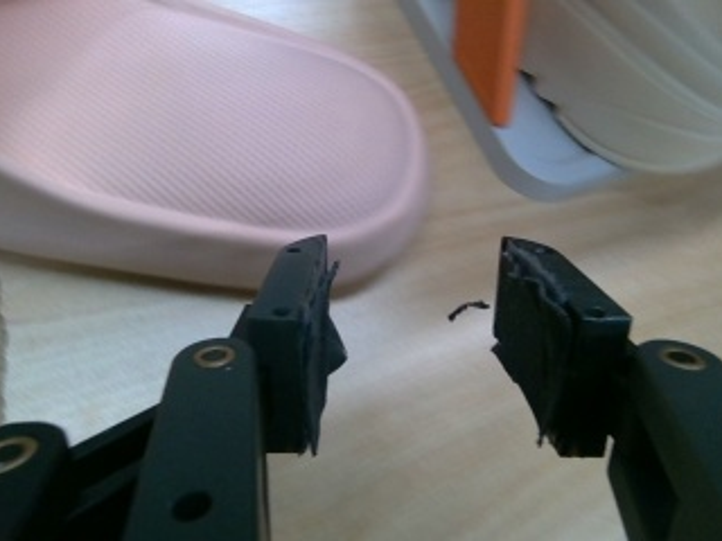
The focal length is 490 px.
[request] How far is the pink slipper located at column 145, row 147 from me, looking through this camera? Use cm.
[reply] Approx. 13.1 cm.
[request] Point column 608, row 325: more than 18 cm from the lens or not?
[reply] Nope.
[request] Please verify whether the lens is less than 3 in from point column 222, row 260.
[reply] Nope.
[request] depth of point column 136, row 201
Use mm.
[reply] Approx. 126 mm.
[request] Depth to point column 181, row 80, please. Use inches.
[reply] Approx. 5.6 in.
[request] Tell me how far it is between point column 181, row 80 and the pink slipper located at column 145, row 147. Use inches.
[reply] Approx. 1.0 in.
